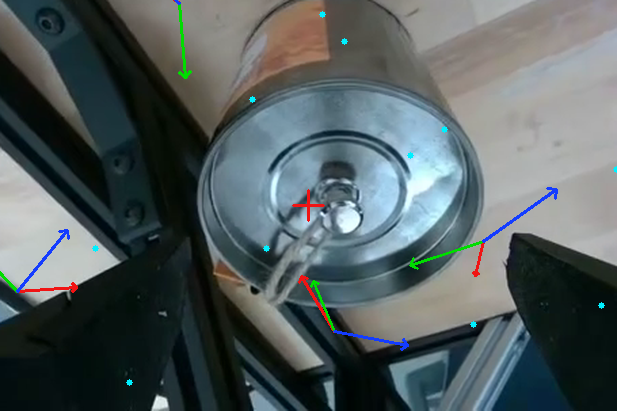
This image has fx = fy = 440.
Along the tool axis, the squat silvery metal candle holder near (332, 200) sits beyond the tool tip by 1.7 cm.
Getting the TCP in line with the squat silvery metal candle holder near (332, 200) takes 0.2 cm left and 0.5 cm up.
